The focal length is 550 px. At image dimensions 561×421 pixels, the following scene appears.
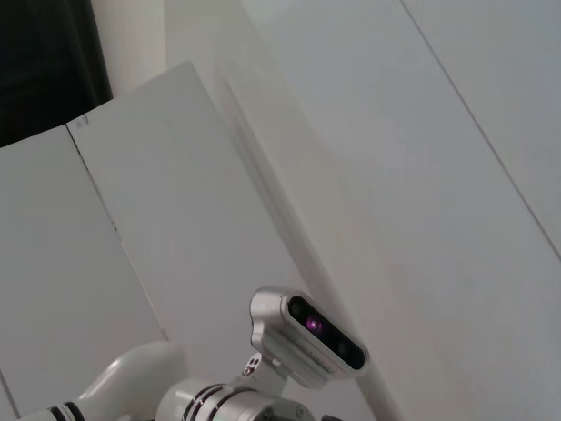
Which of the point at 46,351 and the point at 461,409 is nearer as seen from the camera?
the point at 461,409

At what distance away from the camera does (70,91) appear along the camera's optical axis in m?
4.13

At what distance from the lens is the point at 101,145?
142.7cm

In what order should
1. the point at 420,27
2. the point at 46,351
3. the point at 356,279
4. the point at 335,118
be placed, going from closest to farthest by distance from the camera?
the point at 420,27
the point at 335,118
the point at 356,279
the point at 46,351

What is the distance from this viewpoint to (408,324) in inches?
36.27

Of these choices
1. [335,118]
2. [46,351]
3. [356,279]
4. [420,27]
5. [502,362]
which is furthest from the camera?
[46,351]

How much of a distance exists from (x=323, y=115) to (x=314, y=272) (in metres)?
0.54

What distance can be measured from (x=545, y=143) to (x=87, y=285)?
3.841ft

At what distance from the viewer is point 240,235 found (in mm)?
1363

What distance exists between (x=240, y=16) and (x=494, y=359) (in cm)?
70.9

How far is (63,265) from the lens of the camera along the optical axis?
139.1 centimetres

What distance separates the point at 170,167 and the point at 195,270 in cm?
26.8

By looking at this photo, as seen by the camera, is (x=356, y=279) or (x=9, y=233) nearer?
(x=356, y=279)

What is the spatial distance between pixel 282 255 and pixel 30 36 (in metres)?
3.02

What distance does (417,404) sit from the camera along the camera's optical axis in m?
1.04

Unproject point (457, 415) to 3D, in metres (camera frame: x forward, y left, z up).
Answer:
(0.894, -0.287, -0.331)

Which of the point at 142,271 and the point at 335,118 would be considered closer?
the point at 335,118

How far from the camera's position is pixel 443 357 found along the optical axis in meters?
0.86

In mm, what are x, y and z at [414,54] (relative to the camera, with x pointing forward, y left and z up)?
(599, -145, 169)

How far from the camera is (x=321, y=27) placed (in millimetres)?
751

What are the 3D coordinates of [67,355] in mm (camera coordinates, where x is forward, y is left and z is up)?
(1358, 518, -353)

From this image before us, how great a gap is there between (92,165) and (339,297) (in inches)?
28.29

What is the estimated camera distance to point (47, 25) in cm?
350.3
